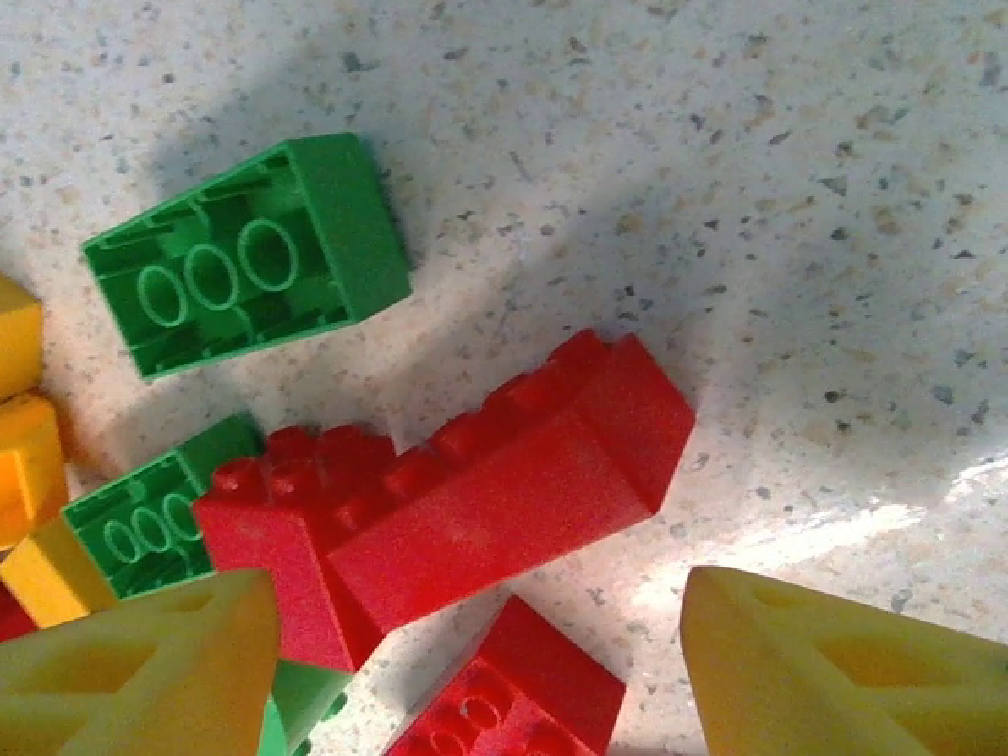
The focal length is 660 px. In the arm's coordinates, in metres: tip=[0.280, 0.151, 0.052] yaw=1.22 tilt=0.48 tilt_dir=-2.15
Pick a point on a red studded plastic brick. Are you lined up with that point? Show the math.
Red studded plastic brick: pixel (525, 692)
Where the gripper would land: (514, 553)
Offset right in the picture ≈ -0.003 m
Offset up in the picture ≈ -0.044 m
Picture right, in the arm's axes = (cos(yaw), sin(yaw)) = (cos(1.22), sin(1.22)) = (0.344, 0.939)
Picture up, in the arm's axes = (-sin(yaw), cos(yaw)) = (-0.939, 0.344)
Move = offset right × picture right + offset up × picture up = -0.003 × (0.344, 0.939) + (-0.044) × (-0.939, 0.344) = (0.040, -0.018) m
Goal = tip + move = (0.280, 0.151) + (0.040, -0.018) = (0.320, 0.133) m
Length of the move = √(0.040² + (-0.018)²) = 0.044 m
Lined up (within 0.02 m)? 0.044 ≥ 0.02, so no
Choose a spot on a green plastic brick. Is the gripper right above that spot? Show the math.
Green plastic brick: pixel (281, 249)
Where the gripper would land: (514, 553)
Offset right in the picture ≈ -0.056 m
Offset up in the picture ≈ 0.041 m
Picture right, in the arm's axes = (cos(yaw), sin(yaw)) = (cos(1.22), sin(1.22)) = (0.344, 0.939)
Picture up, in the arm's axes = (-sin(yaw), cos(yaw)) = (-0.939, 0.344)
Move = offset right × picture right + offset up × picture up = -0.056 × (0.344, 0.939) + 0.041 × (-0.939, 0.344) = (-0.058, -0.038) m
Goal = tip + move = (0.280, 0.151) + (-0.058, -0.038) = (0.222, 0.113) m
Length of the move = √((-0.058)² + (-0.038)²) = 0.069 m
Lined up (within 0.02 m)? 0.069 ≥ 0.02, so no
